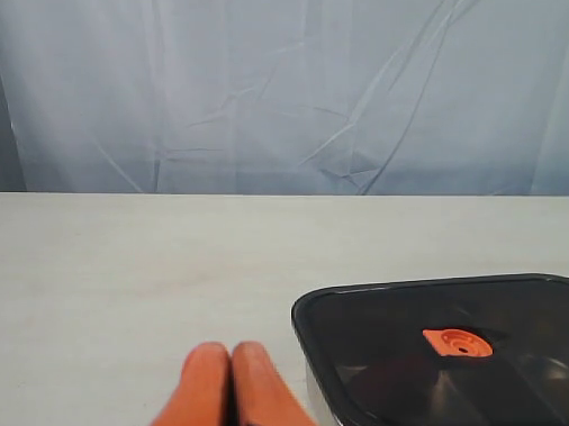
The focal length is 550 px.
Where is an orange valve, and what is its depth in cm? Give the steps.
Position in the image: (451, 342)
Edge pixels: (428, 341), (488, 344)
Apparent size = √((488 - 428)² + (344 - 341)²) = 60 px
Physical size ≈ 3.3 cm
Depth = focal length · physical size / apparent size = 550 · 3.3 / 60 = 30.2 cm
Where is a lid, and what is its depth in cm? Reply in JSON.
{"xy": [448, 368], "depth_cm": 29.9}
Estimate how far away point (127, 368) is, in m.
0.411
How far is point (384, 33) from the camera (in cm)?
66.0
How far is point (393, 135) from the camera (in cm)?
71.8
